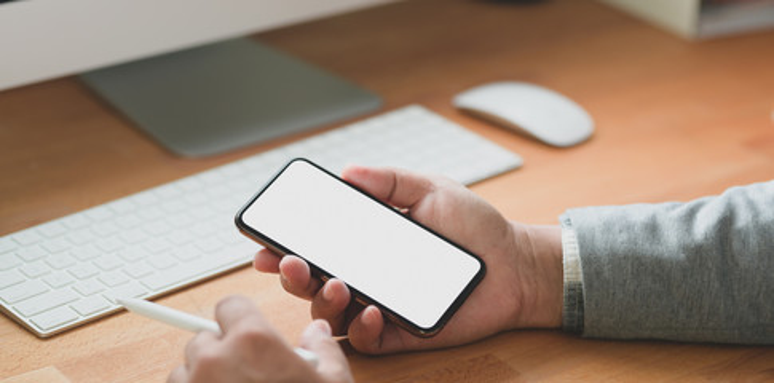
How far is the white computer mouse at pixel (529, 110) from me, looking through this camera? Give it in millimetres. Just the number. 1207
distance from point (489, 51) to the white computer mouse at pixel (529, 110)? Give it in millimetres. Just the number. 181
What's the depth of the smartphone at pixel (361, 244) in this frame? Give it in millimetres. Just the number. 956
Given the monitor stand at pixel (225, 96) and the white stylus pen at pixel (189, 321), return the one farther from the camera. monitor stand
